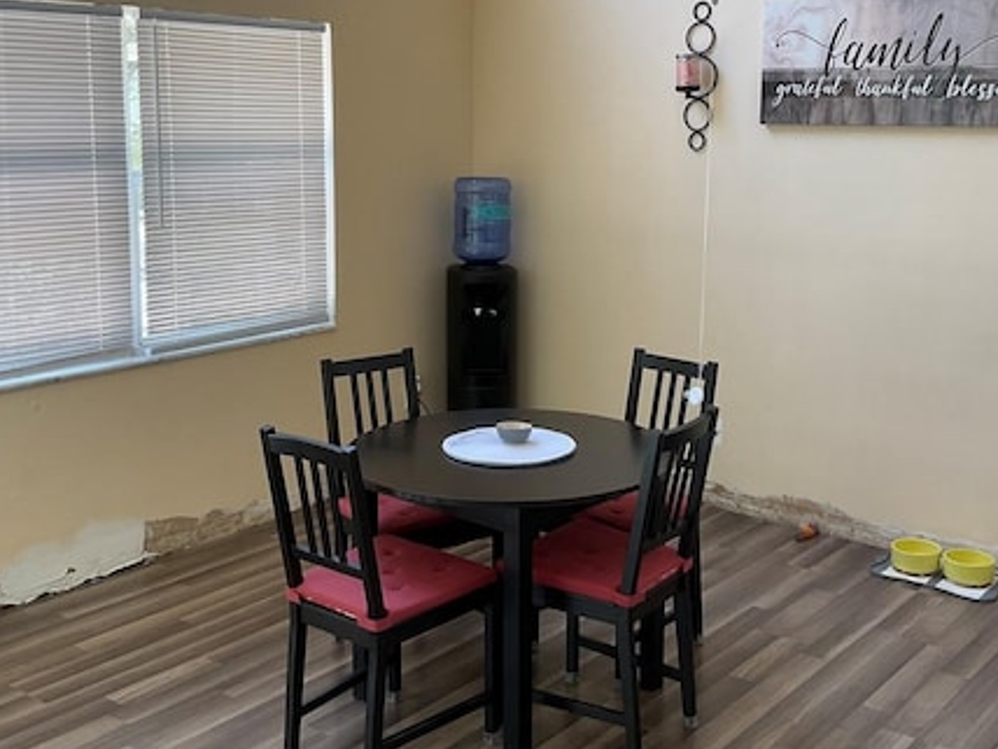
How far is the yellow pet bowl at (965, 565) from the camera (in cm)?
410.2
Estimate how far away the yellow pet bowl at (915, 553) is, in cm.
422.3
